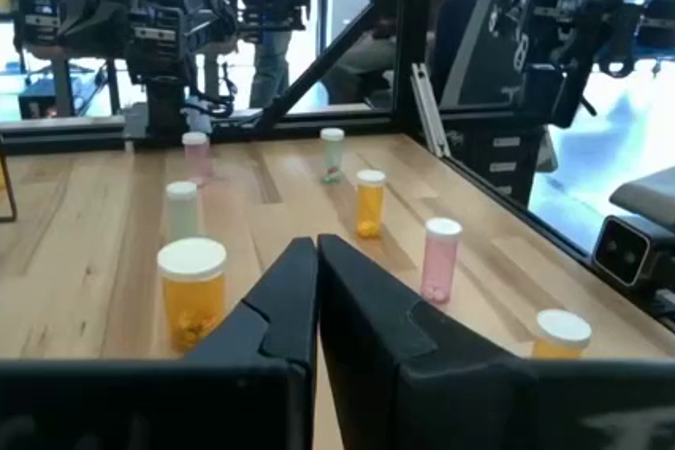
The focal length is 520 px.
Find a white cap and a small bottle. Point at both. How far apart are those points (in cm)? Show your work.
White cap: pixel (190, 259), depth ≈ 33.2 cm
Small bottle: pixel (371, 178), depth ≈ 48.3 cm
Offset across the image ≈ 15.6 cm
Depth offset = 48.3 - 33.2 = 15.1 cm
Total distance = sqrt(offset across the image^2 + depth offset^2) = sqrt(15.6^2 + 15.1^2) = 21.7 cm
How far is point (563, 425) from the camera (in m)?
0.04
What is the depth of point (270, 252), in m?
0.47
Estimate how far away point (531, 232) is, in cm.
49.6
